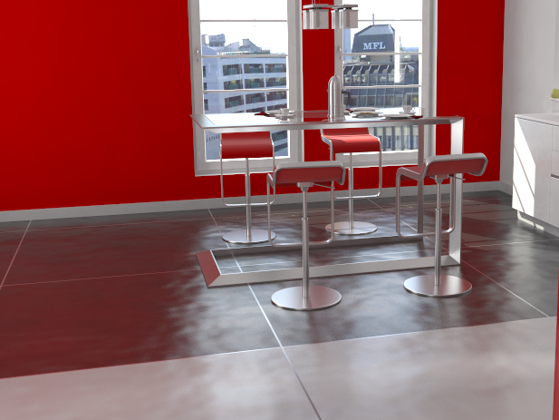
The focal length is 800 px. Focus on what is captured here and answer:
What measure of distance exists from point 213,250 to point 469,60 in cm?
336

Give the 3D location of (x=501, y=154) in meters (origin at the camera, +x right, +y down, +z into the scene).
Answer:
(2.19, -0.54, 7.77)

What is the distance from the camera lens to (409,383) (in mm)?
3607

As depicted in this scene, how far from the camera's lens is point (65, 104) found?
6.91m

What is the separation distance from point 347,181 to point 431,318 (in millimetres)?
3263

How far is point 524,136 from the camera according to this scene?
6.33 m

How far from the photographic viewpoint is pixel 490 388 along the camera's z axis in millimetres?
3519

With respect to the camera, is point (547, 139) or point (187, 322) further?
point (547, 139)

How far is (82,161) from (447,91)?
3.39 m

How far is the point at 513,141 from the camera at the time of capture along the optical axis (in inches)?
295

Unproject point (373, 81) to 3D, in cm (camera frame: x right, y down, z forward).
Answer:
(89, -122, 751)

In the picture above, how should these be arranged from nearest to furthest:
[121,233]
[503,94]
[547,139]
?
[547,139] → [121,233] → [503,94]

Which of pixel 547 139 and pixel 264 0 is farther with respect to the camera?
pixel 264 0

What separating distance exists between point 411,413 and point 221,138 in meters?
3.39

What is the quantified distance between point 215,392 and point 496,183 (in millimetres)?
4977

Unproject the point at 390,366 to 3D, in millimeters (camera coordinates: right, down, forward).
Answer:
(523, 736, 3798)

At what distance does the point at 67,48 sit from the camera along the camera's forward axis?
682 centimetres

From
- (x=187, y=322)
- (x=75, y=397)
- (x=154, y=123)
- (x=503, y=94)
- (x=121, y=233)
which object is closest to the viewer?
(x=75, y=397)

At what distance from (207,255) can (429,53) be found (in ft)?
10.7

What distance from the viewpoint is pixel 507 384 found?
11.7 ft

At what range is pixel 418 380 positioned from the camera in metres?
3.63

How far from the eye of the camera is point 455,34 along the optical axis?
744 cm

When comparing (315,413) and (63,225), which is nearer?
(315,413)
